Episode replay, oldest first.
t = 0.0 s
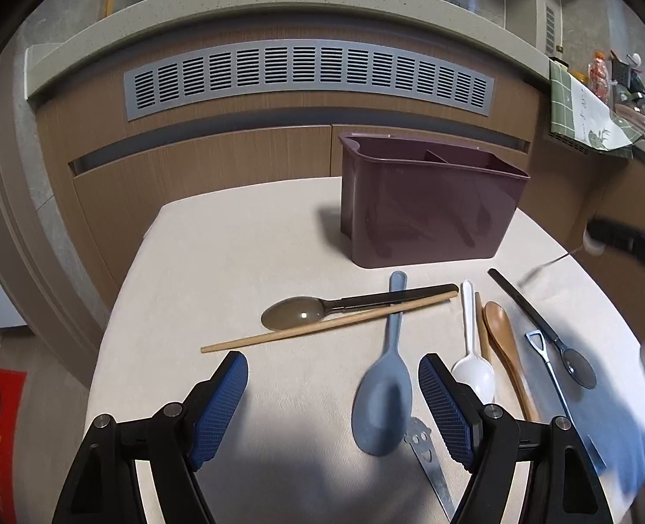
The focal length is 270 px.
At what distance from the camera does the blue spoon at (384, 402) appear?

around 0.134 meters

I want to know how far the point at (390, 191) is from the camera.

around 0.197 meters

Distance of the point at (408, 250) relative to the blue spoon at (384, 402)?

around 0.145 meters

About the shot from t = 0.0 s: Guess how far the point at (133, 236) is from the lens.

around 0.389 meters

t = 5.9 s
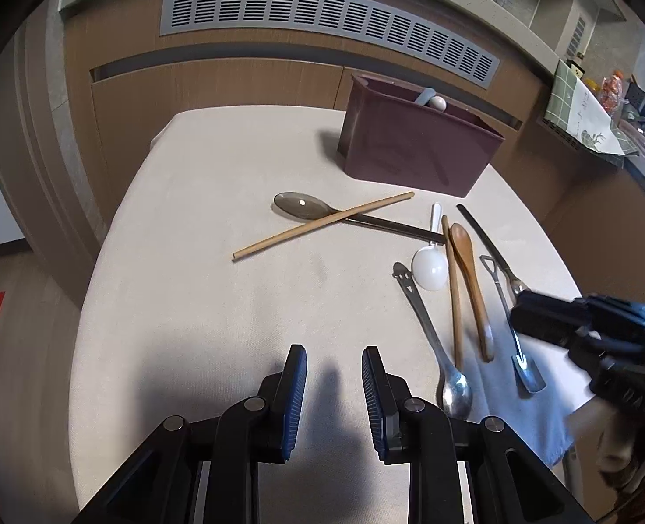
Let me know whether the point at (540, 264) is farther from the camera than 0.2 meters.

yes

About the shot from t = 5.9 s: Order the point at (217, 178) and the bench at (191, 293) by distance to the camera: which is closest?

the bench at (191, 293)

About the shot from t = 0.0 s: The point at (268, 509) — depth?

around 0.093 meters

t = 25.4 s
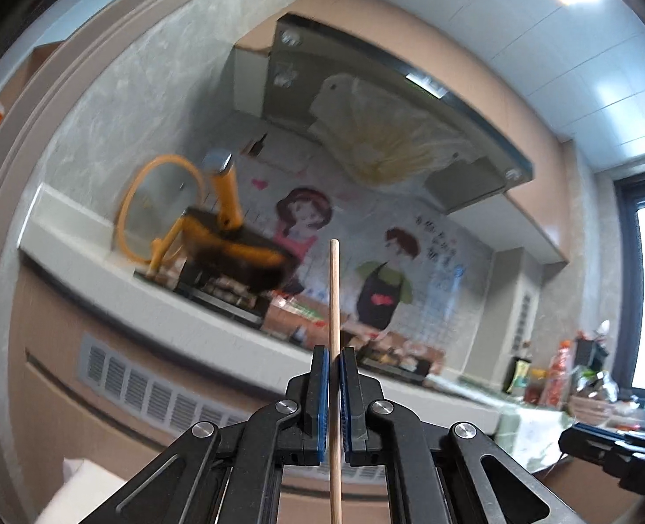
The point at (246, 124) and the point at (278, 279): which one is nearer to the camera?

the point at (278, 279)

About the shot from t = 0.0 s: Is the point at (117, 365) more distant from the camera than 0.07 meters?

yes

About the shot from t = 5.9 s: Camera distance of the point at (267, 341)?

around 0.158 meters

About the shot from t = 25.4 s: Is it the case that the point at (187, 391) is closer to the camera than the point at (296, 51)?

yes

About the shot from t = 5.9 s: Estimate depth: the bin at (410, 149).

around 0.261 meters

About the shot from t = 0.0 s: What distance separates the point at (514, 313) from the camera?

around 0.200 meters

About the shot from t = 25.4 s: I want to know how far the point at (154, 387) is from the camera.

around 0.278 meters

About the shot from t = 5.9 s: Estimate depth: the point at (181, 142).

around 0.288 meters

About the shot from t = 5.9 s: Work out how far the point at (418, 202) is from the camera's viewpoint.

around 0.287 meters

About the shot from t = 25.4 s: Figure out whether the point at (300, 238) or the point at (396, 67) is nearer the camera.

the point at (396, 67)

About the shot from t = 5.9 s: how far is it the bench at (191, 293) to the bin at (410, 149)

around 0.250 meters

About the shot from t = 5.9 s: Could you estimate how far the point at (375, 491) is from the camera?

around 0.108 meters

